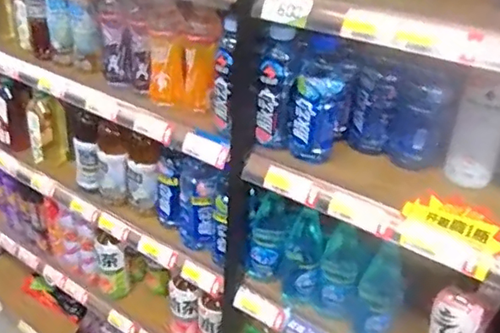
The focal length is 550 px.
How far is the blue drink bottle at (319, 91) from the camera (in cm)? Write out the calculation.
Endpoints: (327, 36), (312, 163)
Physical size ≈ 19.9 cm
Size in the image = √((327 − 312)² + (163 − 36)²) = 128 px
Depth = focal length × physical size / size in the image = 550 × 19.9 / 128 = 85.5 cm
